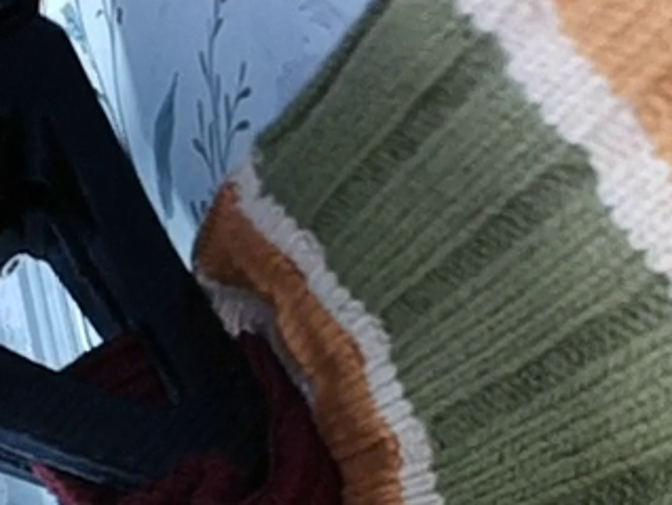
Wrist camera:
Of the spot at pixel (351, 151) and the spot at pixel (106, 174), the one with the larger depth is the spot at pixel (106, 174).
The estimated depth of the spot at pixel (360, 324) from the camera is 7.7 cm.
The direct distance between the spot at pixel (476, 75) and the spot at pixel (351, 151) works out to 1.9 cm.
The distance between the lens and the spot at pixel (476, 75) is 6.3 cm.
